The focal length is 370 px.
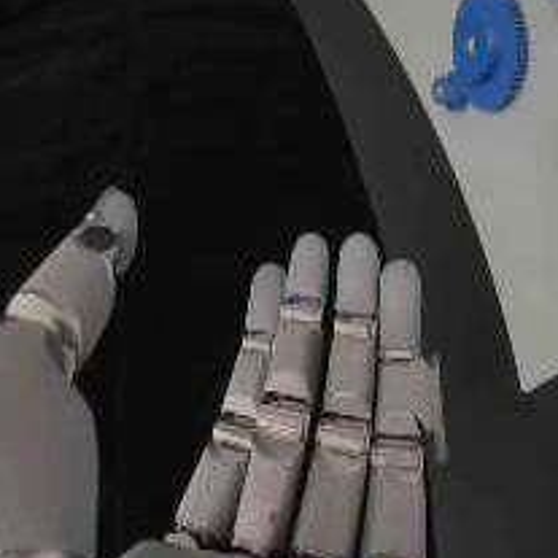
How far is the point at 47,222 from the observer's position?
75.0 cm

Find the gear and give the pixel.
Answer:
[478,47]

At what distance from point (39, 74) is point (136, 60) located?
1.095 ft

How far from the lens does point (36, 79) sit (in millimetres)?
933

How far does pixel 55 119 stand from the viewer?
0.872 meters

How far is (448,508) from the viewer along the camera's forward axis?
29.4cm

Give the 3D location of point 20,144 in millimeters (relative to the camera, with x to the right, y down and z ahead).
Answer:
(-692, -330, 838)

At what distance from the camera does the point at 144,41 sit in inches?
38.93

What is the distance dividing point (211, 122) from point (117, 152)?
0.785 ft

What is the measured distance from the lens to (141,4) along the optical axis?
105.9cm

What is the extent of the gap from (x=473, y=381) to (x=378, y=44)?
0.831 feet

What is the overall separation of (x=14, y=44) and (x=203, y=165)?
2.915 ft

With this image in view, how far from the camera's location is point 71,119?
0.871 m

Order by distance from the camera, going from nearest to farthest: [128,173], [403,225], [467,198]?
[467,198]
[403,225]
[128,173]

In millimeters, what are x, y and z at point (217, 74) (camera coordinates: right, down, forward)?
(-142, -440, 942)

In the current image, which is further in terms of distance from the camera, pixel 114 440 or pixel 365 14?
pixel 114 440

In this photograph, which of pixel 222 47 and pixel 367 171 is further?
pixel 222 47

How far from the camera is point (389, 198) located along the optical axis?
1.255ft
